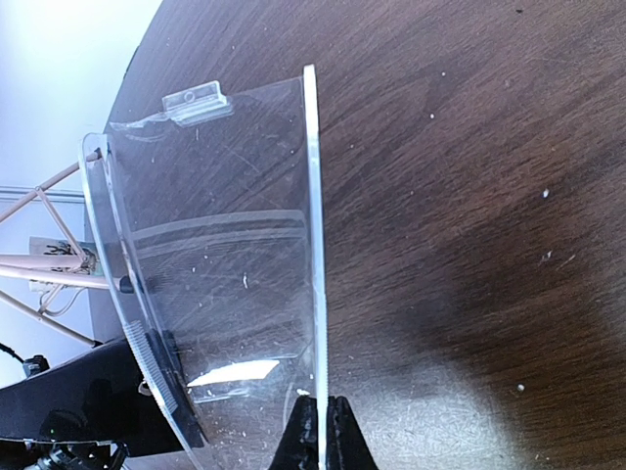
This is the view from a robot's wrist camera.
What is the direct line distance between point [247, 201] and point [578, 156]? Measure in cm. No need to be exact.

Between point [247, 201] and point [578, 156], the distance is 15 cm.

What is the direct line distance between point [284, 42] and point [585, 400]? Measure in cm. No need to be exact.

Between point [284, 42] and point [585, 400], the distance is 21 cm.

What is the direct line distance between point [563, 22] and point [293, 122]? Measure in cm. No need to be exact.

Between point [563, 22] and point [293, 122], the distance is 13 cm.

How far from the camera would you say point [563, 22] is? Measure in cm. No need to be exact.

Point [563, 22] has a depth from the camera of 7 cm.

